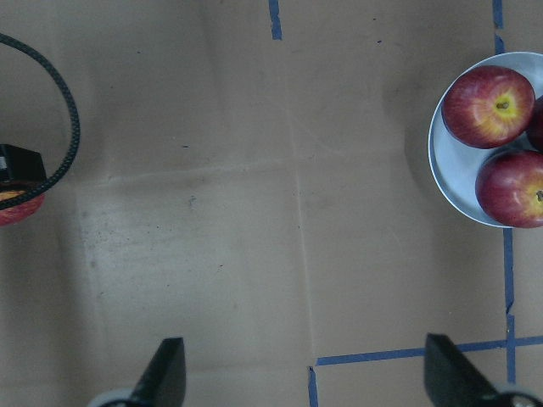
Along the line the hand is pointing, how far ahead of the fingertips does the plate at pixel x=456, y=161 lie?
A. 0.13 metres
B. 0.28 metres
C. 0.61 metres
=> B
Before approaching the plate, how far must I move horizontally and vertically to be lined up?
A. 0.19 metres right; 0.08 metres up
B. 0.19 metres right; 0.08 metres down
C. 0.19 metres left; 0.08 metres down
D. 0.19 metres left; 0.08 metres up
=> A
